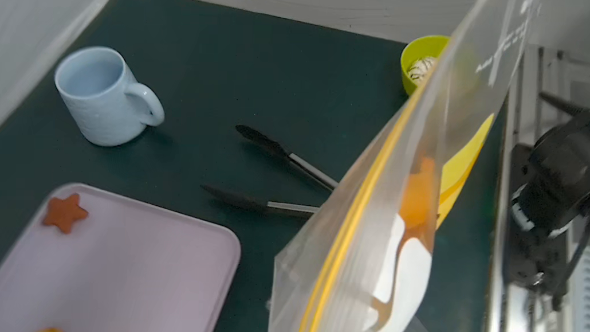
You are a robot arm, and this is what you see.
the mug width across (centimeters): 9.3
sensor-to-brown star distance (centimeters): 48.5
